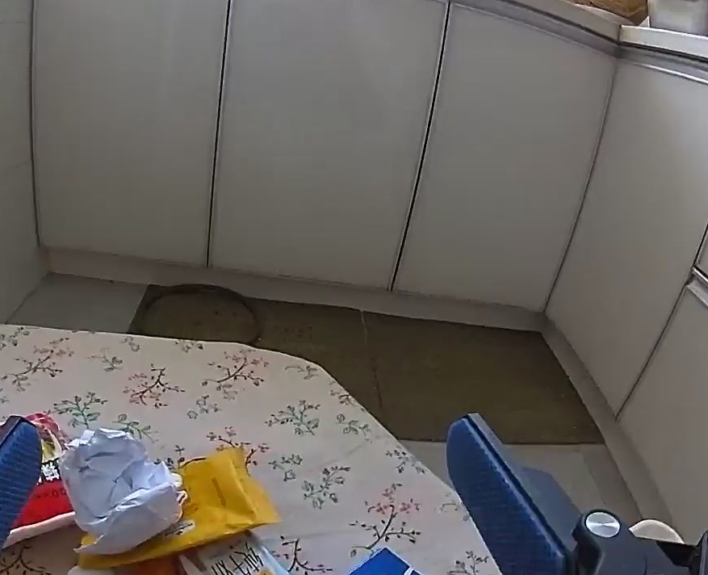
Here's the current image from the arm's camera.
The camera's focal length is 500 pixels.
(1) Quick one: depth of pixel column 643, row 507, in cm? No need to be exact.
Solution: about 73 centimeters
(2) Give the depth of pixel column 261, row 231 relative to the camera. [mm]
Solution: about 993 millimeters
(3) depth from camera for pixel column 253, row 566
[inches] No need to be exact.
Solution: about 10 inches
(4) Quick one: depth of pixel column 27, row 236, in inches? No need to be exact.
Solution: about 35 inches
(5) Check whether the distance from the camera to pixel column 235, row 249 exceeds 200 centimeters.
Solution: no
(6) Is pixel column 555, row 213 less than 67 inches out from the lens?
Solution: yes
